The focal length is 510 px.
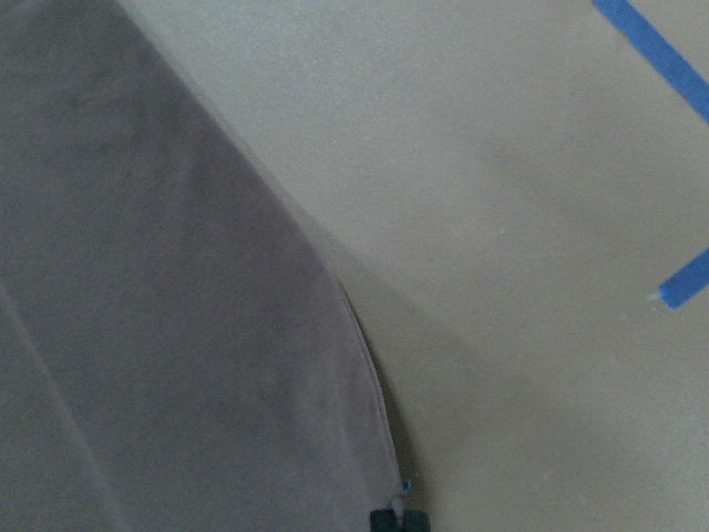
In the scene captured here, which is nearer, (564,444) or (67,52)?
(564,444)

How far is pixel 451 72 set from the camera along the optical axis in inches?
8.10

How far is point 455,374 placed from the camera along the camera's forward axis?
7.78 inches

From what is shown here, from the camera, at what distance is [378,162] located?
0.208 metres

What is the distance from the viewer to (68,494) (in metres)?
0.220

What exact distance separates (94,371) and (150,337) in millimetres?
30

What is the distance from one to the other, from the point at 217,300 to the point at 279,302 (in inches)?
1.06

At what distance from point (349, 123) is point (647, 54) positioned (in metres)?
0.117

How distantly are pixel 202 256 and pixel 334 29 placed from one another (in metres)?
0.111

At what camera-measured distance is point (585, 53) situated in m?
0.198

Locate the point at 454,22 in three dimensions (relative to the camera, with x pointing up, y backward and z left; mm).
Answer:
(98, -207, -40)

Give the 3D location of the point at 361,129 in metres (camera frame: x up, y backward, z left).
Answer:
(0.055, -0.210, -0.002)

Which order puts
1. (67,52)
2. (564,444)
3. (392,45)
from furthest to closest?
(67,52), (392,45), (564,444)

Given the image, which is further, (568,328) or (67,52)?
(67,52)

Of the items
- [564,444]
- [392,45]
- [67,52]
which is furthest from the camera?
[67,52]

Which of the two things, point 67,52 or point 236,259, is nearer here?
point 236,259

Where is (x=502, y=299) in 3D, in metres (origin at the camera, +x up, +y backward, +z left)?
(-0.014, -0.197, -0.056)

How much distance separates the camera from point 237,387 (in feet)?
0.689

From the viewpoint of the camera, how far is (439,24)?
0.682 feet

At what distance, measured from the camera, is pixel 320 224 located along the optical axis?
0.689ft

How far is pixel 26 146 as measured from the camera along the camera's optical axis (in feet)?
0.770

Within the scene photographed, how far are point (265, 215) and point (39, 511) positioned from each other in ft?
0.532

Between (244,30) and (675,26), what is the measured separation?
0.564ft
